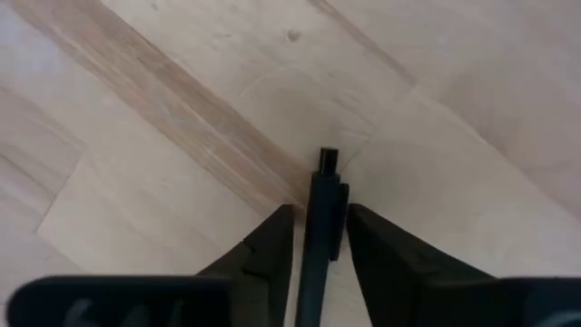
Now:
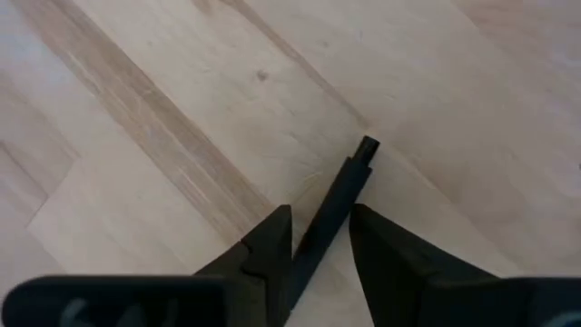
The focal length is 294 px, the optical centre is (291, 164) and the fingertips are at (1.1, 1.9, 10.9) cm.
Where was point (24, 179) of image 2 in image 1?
[24, 181]
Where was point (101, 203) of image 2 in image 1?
[120, 195]
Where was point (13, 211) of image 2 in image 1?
[16, 217]
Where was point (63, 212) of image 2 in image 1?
[76, 210]
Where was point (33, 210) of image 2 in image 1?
[40, 214]
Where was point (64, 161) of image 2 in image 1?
[70, 154]
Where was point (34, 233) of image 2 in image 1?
[43, 236]
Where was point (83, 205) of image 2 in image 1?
[100, 200]
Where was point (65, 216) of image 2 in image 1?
[80, 214]
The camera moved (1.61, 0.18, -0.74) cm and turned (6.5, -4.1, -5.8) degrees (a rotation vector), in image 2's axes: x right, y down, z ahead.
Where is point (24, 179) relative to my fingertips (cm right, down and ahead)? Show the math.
Match in image 1: (24, 181)
Lens distortion: small
With the camera's turn undone = (24, 181) rotated by (-6.5, 4.1, 5.8) degrees = (56, 188)
Shift in x = 56 - 24 = 32 px
Pixels from centre = 56 - 291 = -235 px
Depth = (focal length × move right - pixels from centre × move ahead) / shift = (294 × 1.61 - (-235) × (-0.74)) / 32 = (473.34 - 173.9) / 32 = 299.44 / 32 = 9.4 cm
Right of the camera = (x - centre x) × depth / focal length = (24 - 291) × 9.4 / 294 = -8.5 cm
Down from the camera = (y - centre y) × depth / focal length = (179 - 164) × 9.4 / 294 = 0.5 cm
Offset = (right, down, depth) - fingertips = (-8.5, 0.5, 9.4) - (1.1, 1.9, 10.9) = (-9.6, -1.4, -1.5) cm
If I closed now, would that point be between the fingertips? no
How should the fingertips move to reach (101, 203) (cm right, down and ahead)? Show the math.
Match in image 1: (120, 195)
Lens distortion: small
With the camera's turn undone = (120, 195) rotated by (-6.5, 4.1, 5.8) degrees = (141, 211)
Shift in x = 141 - 101 = 40 px
Pixels from centre = 141 - 291 = -150 px
Depth = (focal length × move right - pixels from centre × move ahead) / shift = (294 × 1.61 - (-150) × (-0.74)) / 40 = (473.34 - 111) / 40 = 362.34 / 40 = 9.1 cm
Right of the camera = (x - centre x) × depth / focal length = (101 - 291) × 9.1 / 294 = -5.9 cm
Down from the camera = (y - centre y) × depth / focal length = (203 - 164) × 9.1 / 294 = 1.2 cm
Offset = (right, down, depth) - fingertips = (-5.9, 1.2, 9.1) - (1.1, 1.9, 10.9) = (-7.0, -0.7, -1.8) cm
If I closed now, would that point be between the fingertips? no
